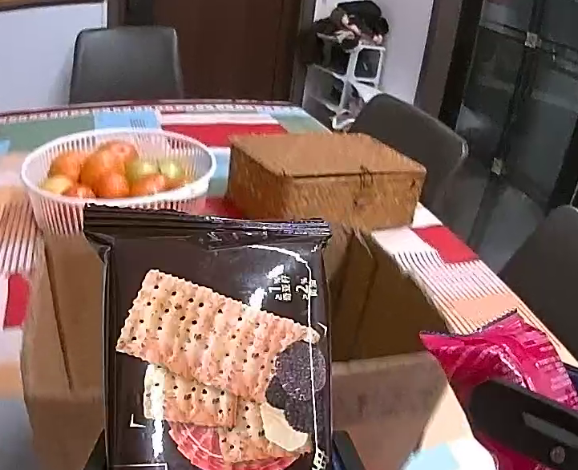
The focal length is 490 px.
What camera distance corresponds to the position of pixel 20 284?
475mm

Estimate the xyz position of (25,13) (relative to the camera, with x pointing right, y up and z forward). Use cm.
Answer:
(-94.9, 89.1, 155.1)

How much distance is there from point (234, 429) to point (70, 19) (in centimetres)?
195.0

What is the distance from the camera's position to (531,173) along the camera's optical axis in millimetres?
1600

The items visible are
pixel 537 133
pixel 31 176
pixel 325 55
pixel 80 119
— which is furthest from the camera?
pixel 325 55

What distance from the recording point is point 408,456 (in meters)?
0.296

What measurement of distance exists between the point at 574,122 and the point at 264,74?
1.616 m

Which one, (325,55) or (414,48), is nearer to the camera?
(414,48)

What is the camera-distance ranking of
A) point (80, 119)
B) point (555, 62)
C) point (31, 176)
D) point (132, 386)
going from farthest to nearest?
point (555, 62) → point (80, 119) → point (31, 176) → point (132, 386)

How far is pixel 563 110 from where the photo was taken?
1418mm

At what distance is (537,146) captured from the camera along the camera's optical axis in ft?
5.126

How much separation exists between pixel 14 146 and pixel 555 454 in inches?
37.68

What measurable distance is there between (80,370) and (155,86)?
56.90 inches

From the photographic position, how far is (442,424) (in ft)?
1.316

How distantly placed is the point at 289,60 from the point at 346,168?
1.970m

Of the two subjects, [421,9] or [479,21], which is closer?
[479,21]

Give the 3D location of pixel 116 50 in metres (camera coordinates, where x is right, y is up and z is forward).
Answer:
(-0.571, 0.661, 1.565)

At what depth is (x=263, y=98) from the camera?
8.527ft

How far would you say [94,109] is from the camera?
1.059 metres

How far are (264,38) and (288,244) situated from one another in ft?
8.305

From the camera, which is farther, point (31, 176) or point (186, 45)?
point (186, 45)

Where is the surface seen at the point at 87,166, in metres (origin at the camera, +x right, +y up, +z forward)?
(-0.260, 0.097, 0.608)

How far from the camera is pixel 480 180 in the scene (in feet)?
6.106
